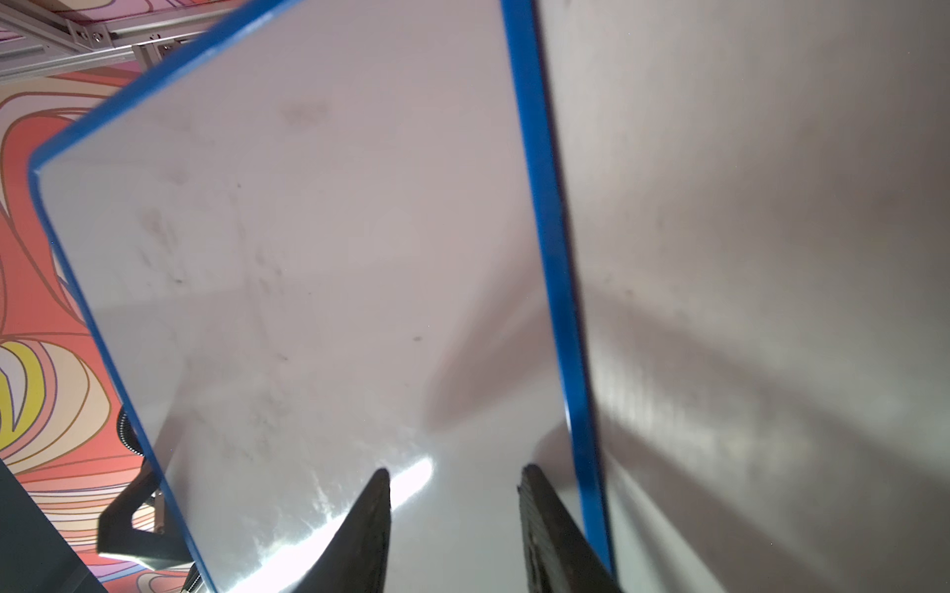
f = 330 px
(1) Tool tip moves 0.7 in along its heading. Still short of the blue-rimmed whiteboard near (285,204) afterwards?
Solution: yes
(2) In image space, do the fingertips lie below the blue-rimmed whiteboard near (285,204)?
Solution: Yes.
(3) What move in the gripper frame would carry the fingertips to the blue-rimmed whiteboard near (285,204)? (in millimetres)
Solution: You'd move 55 mm left, 65 mm up and 42 mm forward.
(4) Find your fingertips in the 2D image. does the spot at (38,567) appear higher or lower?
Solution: In the 2D image, the spot at (38,567) appears lower than the fingertips.
